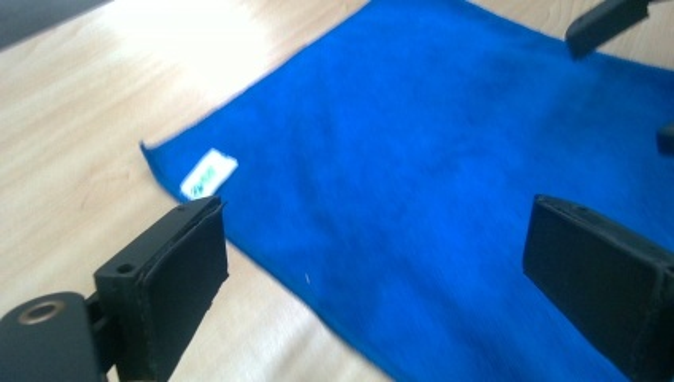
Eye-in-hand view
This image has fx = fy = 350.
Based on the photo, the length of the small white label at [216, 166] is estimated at 3.5 cm.
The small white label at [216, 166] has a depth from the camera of 21.8 cm.
